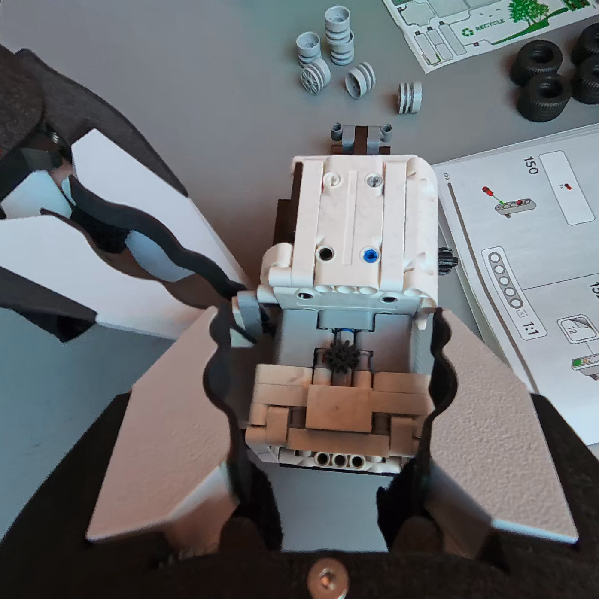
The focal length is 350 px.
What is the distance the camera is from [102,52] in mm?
334

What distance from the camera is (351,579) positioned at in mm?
45

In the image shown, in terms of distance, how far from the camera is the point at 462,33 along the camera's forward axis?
283 mm

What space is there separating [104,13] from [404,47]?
26.1 centimetres

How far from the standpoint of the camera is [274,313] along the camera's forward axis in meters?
0.161

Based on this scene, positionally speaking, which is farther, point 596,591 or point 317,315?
point 317,315

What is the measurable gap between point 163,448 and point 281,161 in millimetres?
228

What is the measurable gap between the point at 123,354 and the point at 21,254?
0.335ft

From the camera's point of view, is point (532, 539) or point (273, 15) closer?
point (532, 539)

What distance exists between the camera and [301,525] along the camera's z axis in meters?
0.167

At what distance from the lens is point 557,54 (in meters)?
0.243

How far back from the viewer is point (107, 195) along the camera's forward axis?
15.2 cm

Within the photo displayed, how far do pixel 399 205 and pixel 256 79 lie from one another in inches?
8.76

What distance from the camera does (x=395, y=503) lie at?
0.524ft

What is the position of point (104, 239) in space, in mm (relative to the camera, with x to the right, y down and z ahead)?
(-89, -25, 176)

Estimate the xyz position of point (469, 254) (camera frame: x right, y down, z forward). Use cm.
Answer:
(10.5, -2.6, 20.7)

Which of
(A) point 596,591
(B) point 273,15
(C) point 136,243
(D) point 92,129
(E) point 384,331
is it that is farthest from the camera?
(B) point 273,15
